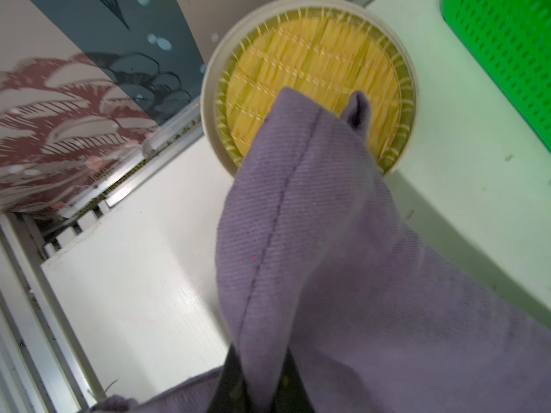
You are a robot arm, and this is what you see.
does the camera sit more than 30 centimeters from the point at (x=170, y=269)
(yes/no)

No.

Estimate how far from the lens the yellow woven mat at pixel (x=317, y=64) is. (in centimeters) Round it.

Around 23 centimeters.

Check whether the distance from the camera to the point at (x=113, y=46) is below 35 centimeters. (yes/no)

Yes.

Tell me how far into the scene the point at (x=73, y=303) sits, measured from the camera. (in centimeters) Round it.

Around 22 centimeters.

